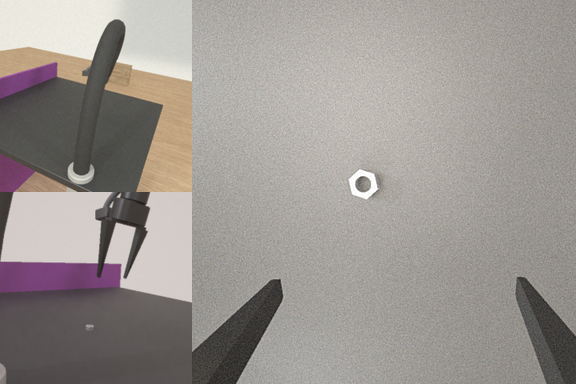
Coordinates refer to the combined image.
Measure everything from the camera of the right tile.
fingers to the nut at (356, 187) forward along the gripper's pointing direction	11.3 centimetres
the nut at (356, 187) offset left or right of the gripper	left: 3.4 centimetres
